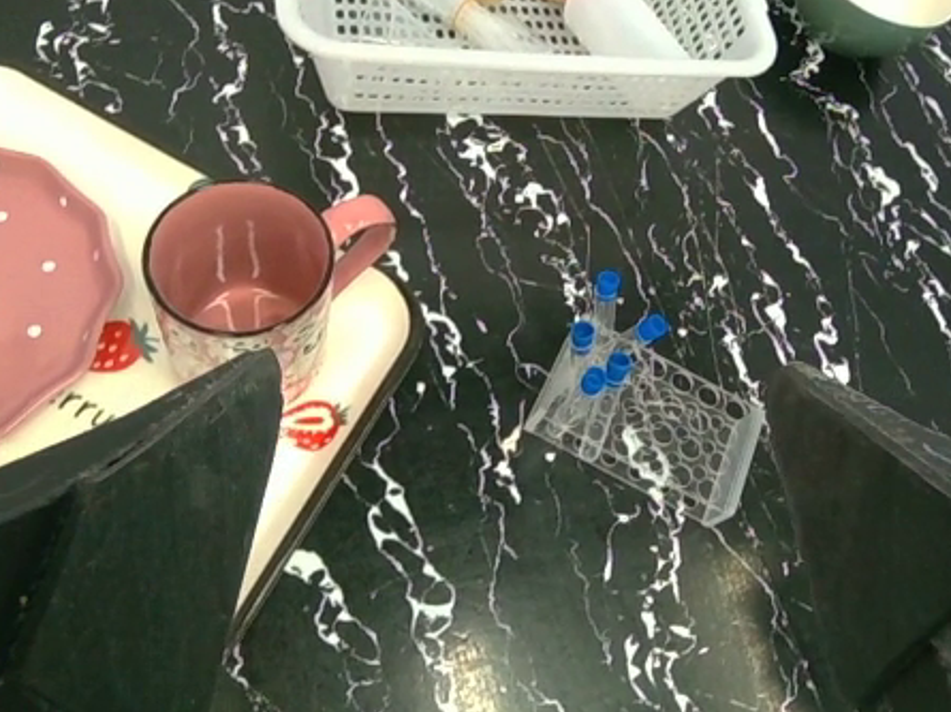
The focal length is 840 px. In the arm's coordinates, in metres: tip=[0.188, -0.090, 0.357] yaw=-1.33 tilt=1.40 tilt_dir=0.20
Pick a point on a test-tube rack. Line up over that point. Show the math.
Test-tube rack: pixel (680, 437)
Spot straight below the gripper: (364, 619)
Error right in the image ≈ 0.190 m
Error up in the image ≈ 0.118 m
Image right, in the arm's axes = (cos(yaw), sin(yaw)) = (cos(-1.33), sin(-1.33)) = (0.238, -0.971)
Image up, in the arm's axes = (-sin(yaw), cos(yaw)) = (0.971, 0.238)
Move = error right * image right + error up * image up = 0.190 * (0.238, -0.971) + 0.118 * (0.971, 0.238) = (0.160, -0.156) m
Goal = tip + move = (0.188, -0.090) + (0.160, -0.156) = (0.348, -0.246) m
Distance to move = sqrt(0.160^2 + (-0.156)^2) = 0.223 m
Lined up already (within 0.02 m)? 0.223 >= 0.02, so no
